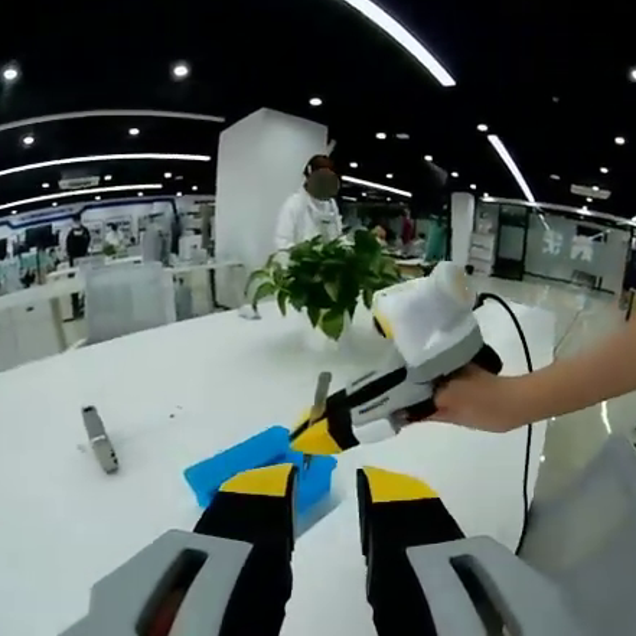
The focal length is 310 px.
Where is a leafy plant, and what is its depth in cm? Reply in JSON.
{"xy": [325, 276], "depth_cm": 70.2}
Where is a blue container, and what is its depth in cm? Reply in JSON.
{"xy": [264, 449], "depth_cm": 41.6}
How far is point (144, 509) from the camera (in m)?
0.294
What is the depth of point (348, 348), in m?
0.861
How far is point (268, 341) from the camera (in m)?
0.902
